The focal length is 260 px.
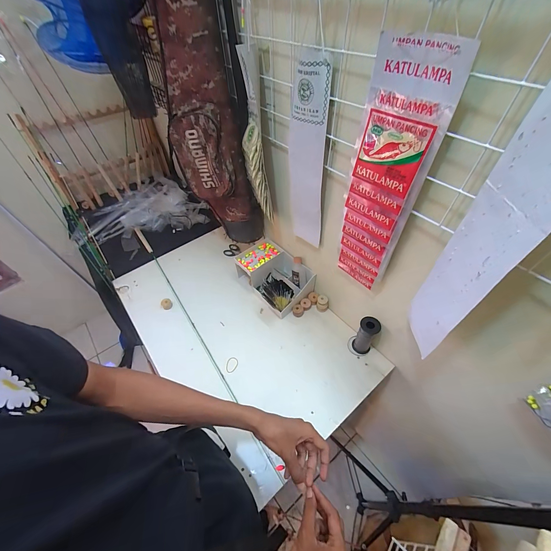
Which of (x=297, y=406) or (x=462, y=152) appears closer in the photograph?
(x=462, y=152)

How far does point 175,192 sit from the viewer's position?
3.682 feet

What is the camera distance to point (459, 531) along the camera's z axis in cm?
38.7

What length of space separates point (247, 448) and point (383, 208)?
56.9 centimetres

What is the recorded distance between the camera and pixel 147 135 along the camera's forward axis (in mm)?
1159

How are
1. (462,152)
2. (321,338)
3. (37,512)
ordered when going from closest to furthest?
1. (37,512)
2. (462,152)
3. (321,338)

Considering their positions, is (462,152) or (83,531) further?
(462,152)

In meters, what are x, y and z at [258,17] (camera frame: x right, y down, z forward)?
(-0.034, -0.504, 0.500)

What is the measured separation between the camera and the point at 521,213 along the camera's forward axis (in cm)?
26.8

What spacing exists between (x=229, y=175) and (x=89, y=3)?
52.0 centimetres

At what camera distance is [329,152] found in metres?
0.505

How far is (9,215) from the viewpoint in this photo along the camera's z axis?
1026 millimetres

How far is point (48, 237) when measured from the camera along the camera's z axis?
1.108 metres

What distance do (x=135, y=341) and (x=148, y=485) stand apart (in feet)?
2.784

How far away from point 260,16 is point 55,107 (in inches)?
35.80

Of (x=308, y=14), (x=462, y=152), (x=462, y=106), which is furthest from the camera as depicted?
(x=308, y=14)

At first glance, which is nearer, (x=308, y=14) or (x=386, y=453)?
(x=308, y=14)

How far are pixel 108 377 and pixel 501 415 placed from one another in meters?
0.690

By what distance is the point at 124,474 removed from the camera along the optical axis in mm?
266

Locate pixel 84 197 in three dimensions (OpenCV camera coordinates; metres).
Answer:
(-0.841, -0.342, 1.130)

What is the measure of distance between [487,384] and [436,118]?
474mm

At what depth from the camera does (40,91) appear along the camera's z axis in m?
0.900

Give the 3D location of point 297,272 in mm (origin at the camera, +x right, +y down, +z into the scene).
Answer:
(67, -9, 786)
